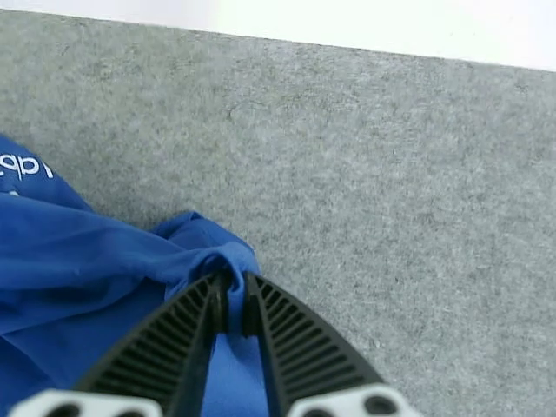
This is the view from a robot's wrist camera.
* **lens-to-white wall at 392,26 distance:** 0.34 m
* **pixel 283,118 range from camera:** 0.32 m
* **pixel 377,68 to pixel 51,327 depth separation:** 0.15 m
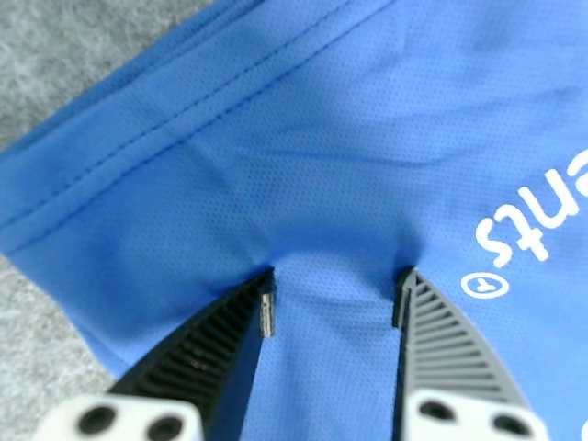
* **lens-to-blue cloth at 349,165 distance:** 0.12 m
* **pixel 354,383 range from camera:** 0.14 m
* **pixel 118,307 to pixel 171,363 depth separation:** 0.04 m
